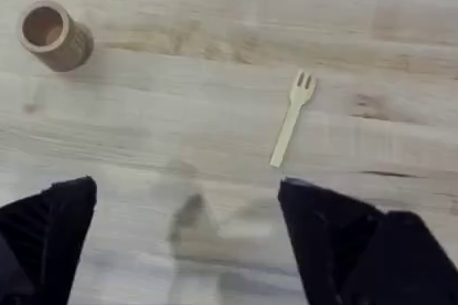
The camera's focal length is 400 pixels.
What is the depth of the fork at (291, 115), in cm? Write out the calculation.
Real size ≈ 11.1 cm
Edges: (272, 165), (309, 73)
Size in pixels = √((309 − 272)² + (165 − 73)²) = 99 px
Distance from the camera = focal length × real size ÷ size in pixels = 400 × 11.1 ÷ 99 = 44.8 cm
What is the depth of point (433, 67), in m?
0.443
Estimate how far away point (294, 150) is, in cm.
44.2
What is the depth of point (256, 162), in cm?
44.4
